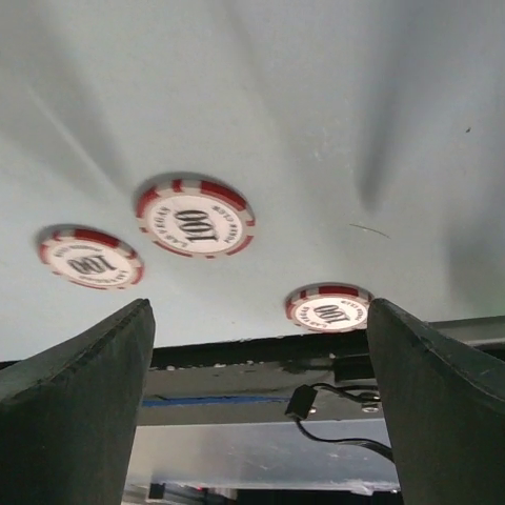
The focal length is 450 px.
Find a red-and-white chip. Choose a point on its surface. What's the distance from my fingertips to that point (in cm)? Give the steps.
Where the fingertips would meet: at (258, 307), depth ≈ 14.9 cm
Red-and-white chip: at (193, 215), depth ≈ 15.0 cm
Forward = object depth - fingertip depth = 15.0 - 14.9 = 0.1 cm
Right of the fingertips ≈ -2.2 cm
Down from the fingertips ≈ -3.0 cm
Straight-line distance = √(forward² + right² + down²) = √(0.1² + (-2.2)² + (-3.0)²) = 3.7 cm
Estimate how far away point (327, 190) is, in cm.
13.8
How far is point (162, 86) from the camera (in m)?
0.111
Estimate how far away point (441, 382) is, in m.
0.087
